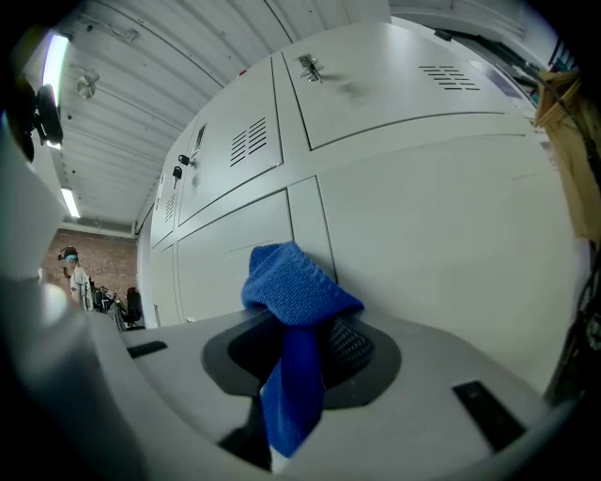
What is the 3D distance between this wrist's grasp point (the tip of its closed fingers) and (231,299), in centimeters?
9.0

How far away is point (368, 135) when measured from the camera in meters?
0.10

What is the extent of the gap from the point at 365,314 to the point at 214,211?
0.693 feet

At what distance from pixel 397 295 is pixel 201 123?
55.4 cm

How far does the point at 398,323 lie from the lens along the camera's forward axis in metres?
0.06

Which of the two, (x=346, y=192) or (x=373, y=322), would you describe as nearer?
(x=373, y=322)

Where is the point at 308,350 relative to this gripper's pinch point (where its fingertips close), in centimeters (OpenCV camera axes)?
(1.1, 2.1, -2.9)

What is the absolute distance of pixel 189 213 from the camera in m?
0.22

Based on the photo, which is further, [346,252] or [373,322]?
[346,252]

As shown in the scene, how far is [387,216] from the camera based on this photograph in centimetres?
9.4

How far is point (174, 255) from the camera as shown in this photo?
0.780 ft

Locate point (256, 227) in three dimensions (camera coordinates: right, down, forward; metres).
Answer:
(-0.047, -0.009, 0.143)

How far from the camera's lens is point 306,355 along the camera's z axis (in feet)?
0.25

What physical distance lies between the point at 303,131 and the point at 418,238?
14.9 cm

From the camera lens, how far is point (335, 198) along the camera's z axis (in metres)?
0.11

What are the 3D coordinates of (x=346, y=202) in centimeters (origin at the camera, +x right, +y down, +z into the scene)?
(3.5, -2.7, 10.7)

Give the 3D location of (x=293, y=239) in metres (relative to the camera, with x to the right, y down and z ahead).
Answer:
(-0.008, 0.002, 0.124)

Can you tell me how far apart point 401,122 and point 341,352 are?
0.611ft

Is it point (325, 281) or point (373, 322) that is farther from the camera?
point (325, 281)

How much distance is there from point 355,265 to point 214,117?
1.413ft

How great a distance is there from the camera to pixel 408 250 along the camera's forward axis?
0.09 meters

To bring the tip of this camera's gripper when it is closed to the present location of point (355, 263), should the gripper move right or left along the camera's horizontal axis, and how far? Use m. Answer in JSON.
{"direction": "right", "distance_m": 0.046}

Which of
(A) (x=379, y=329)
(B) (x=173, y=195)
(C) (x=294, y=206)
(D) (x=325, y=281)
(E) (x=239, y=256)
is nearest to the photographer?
(A) (x=379, y=329)

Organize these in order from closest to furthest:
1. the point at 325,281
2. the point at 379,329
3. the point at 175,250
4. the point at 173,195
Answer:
the point at 379,329
the point at 325,281
the point at 175,250
the point at 173,195

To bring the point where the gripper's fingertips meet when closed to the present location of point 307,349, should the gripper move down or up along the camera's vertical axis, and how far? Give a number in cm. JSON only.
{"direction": "down", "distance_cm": 2.0}

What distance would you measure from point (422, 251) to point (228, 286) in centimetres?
19.2

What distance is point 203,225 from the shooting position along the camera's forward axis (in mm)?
191
